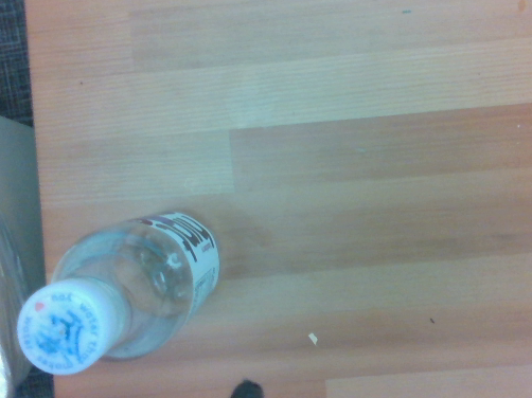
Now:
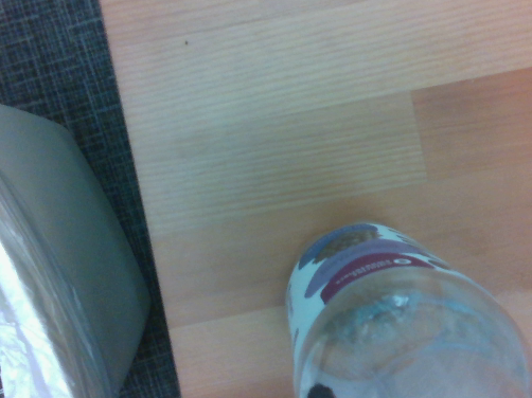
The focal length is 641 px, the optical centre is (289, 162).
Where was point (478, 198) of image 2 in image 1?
[267, 207]
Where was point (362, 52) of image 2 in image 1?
[199, 100]
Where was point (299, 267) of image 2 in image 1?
[118, 233]
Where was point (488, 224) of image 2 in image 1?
[271, 226]
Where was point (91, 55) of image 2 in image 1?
hidden
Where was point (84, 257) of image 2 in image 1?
[37, 238]
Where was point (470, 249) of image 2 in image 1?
[257, 241]
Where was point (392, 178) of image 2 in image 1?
[210, 187]
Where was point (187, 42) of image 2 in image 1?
[82, 83]
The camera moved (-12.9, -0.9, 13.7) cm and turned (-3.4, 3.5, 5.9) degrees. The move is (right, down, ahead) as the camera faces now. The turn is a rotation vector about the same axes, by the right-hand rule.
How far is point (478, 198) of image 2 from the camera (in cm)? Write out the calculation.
In image 1: (267, 207)
Lens distortion: small
Without the rotation = (267, 207) rotated by (3.4, -3.5, -5.9) degrees = (231, 173)
Disparity in x = 231 - 478 = -247 px
Pixels from centre = 231 - 289 = -58 px
Depth = (focal length · move right - pixels from centre · move ahead) / disparity = (641 · (-12.9) - (-58) · 13.7) / (-247) = (-8268.9 - (-794.6)) / (-247) = -7474.3 / (-247) = 30.3 cm
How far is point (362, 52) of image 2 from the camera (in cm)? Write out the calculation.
In image 1: (199, 100)
Lens distortion: small
Without the rotation = (199, 100) rotated by (3.4, -3.5, -5.9) degrees = (150, 72)
Disparity in x = 150 - 362 = -212 px
Pixels from centre = 150 - 289 = -139 px
Depth = (focal length · move right - pixels from centre · move ahead) / disparity = (641 · (-12.9) - (-139) · 13.7) / (-212) = (-8268.9 - (-1904.3)) / (-212) = -6364.6 / (-212) = 30.0 cm
